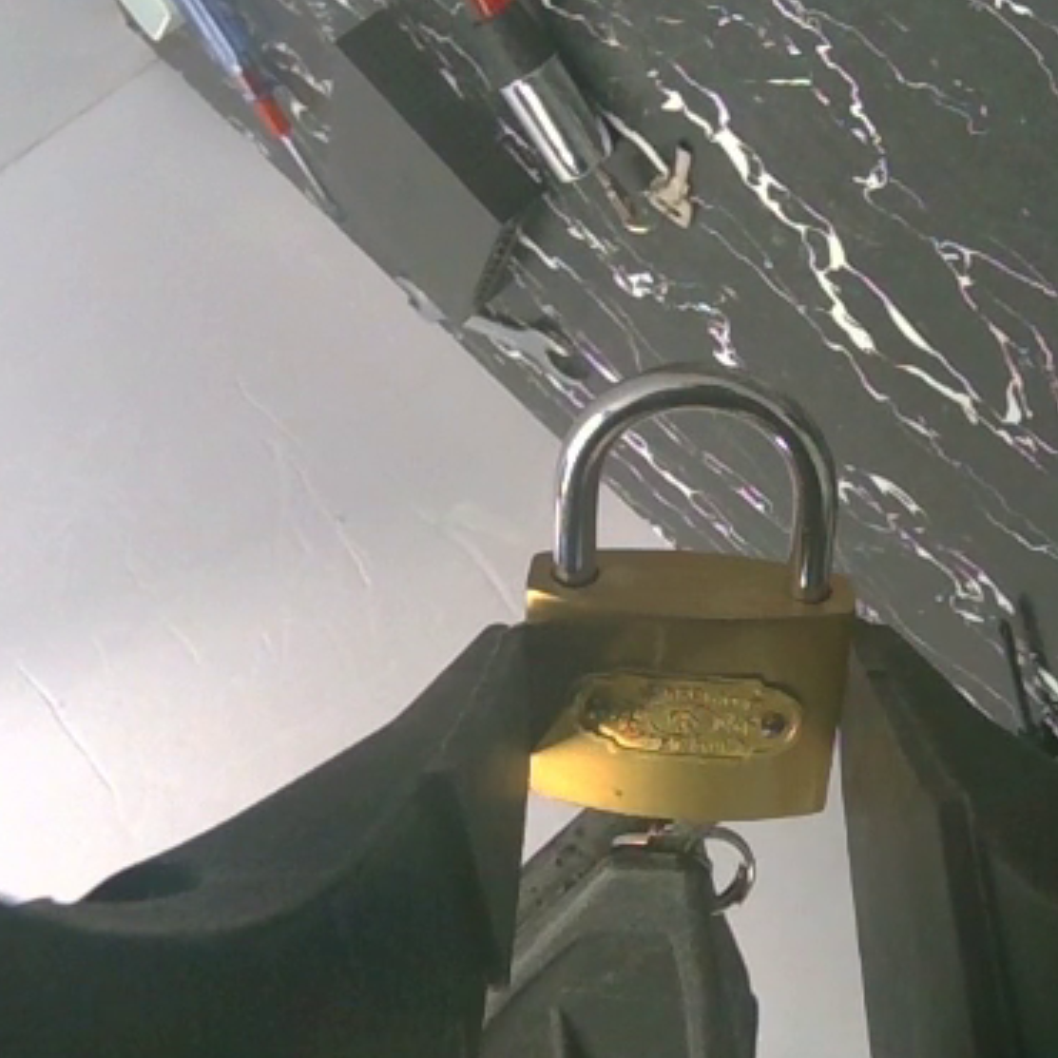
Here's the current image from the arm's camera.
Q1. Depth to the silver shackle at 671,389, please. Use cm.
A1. That's 12.7 centimetres.

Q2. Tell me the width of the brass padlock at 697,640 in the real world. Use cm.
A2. Just about 3.7 centimetres.

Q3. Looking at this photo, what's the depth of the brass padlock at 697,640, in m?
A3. The camera is 0.137 metres from the brass padlock at 697,640.

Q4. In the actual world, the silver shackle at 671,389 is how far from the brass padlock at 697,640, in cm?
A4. Approximately 2.9 centimetres.

